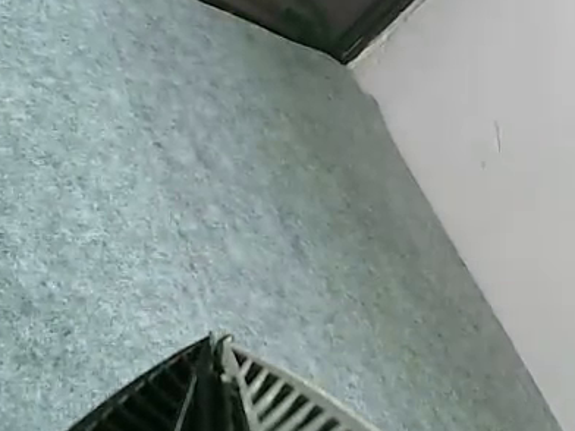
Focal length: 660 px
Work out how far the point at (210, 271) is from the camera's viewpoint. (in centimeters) 31.0
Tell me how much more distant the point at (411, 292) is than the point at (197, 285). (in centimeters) 13.6
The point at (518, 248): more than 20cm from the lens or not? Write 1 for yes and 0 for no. 1
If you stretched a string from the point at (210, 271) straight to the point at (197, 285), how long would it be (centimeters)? 1.4
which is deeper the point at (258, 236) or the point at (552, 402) point at (552, 402)
